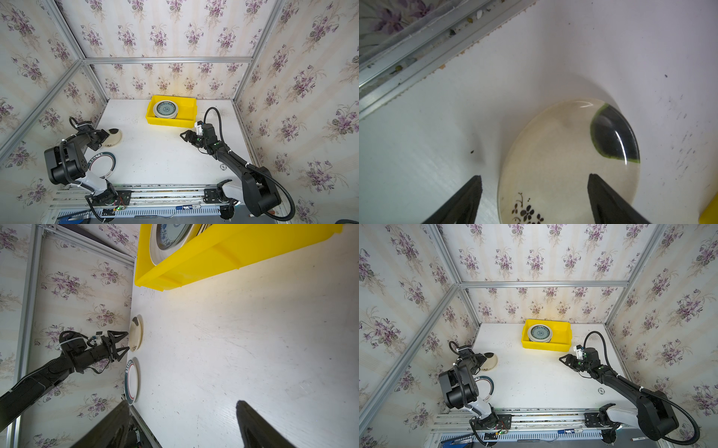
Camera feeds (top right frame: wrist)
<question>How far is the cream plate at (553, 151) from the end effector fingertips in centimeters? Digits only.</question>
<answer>3.8</answer>
